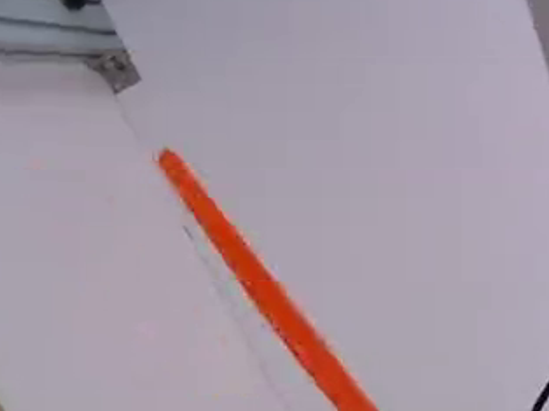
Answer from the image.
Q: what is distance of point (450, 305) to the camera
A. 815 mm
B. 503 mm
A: A
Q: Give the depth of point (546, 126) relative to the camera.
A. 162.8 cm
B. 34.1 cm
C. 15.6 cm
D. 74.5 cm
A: D
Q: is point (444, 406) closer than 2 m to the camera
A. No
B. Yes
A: B
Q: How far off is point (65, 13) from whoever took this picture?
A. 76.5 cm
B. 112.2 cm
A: A
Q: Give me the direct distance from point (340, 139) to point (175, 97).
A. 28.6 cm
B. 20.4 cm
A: B
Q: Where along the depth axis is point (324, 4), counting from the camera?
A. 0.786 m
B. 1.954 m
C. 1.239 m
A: A
